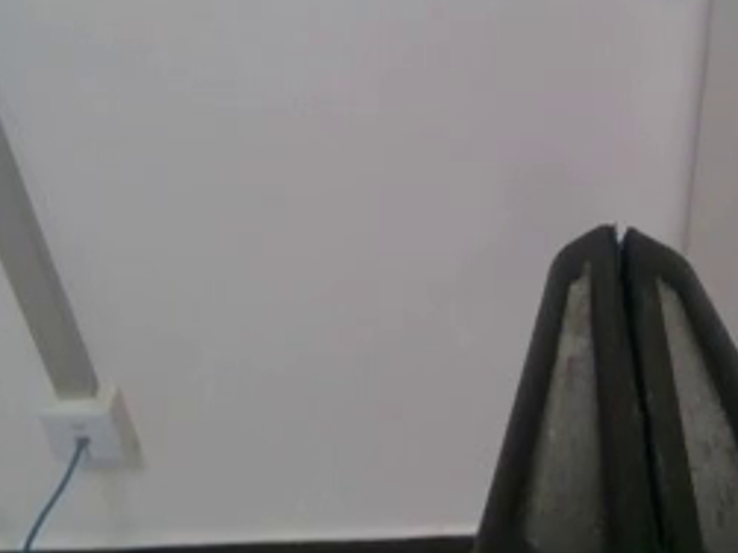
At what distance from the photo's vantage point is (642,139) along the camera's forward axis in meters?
0.752

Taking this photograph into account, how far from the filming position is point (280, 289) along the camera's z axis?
0.875 meters

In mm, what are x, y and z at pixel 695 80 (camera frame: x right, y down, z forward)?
(250, -151, 715)

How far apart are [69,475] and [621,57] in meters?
0.682

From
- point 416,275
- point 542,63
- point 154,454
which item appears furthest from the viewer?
point 154,454

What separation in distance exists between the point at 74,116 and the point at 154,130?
5.8 cm

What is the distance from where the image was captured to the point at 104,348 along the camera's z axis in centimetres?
93.5

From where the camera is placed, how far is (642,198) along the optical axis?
30.95 inches

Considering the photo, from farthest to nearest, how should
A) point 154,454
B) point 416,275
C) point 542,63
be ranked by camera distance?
point 154,454 > point 416,275 > point 542,63

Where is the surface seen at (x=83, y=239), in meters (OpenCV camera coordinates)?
(-0.232, -0.030, 0.860)

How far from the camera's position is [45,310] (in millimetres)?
893

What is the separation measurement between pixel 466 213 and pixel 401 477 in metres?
0.339

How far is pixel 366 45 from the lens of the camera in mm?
730

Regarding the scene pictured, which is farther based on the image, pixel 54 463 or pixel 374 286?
pixel 54 463

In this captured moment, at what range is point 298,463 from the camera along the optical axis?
1.014 meters

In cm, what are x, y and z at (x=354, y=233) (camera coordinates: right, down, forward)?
(-1.0, -3.6, 83.3)

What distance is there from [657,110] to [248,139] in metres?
0.321

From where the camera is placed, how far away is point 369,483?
1027 mm

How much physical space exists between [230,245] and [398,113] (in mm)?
192

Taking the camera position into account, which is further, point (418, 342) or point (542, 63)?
point (418, 342)

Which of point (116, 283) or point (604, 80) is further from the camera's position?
point (116, 283)

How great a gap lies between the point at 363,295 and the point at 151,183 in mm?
198

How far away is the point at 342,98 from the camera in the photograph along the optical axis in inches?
29.81
